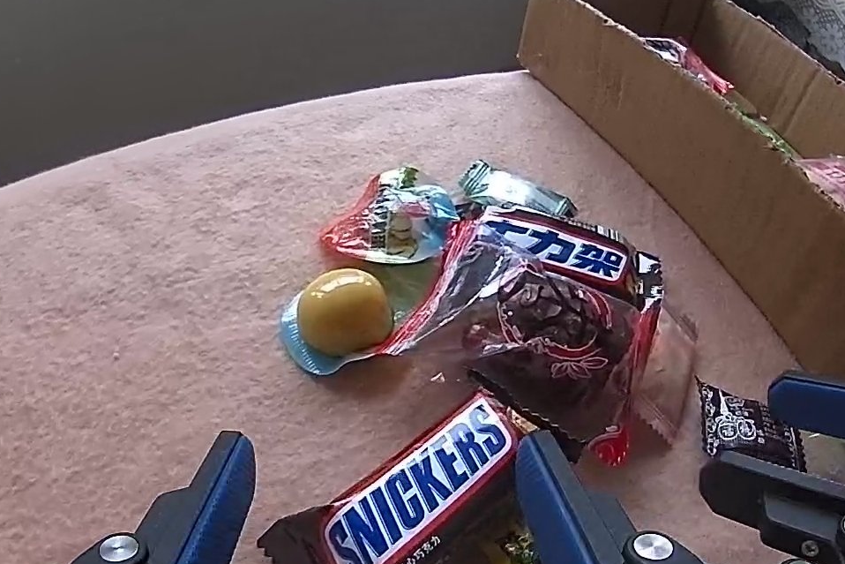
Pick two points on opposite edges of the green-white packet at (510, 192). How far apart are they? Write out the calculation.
Actual size ≈ 4.9 cm
Opposite edges: (460, 177), (576, 213)
Size in pixels = √((576 − 460)² + (213 − 177)²) = 121 px
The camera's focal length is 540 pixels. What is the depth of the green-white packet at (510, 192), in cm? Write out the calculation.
Depth = focal length × actual size ÷ size in pixels = 540 × 4.9 ÷ 121 = 21.9 cm
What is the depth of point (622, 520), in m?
0.083
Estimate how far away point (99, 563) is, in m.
0.069
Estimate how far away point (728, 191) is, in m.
0.180
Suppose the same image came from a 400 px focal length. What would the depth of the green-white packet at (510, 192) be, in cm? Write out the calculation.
Depth = focal length × actual size ÷ size in pixels = 400 × 4.9 ÷ 121 = 16.2 cm
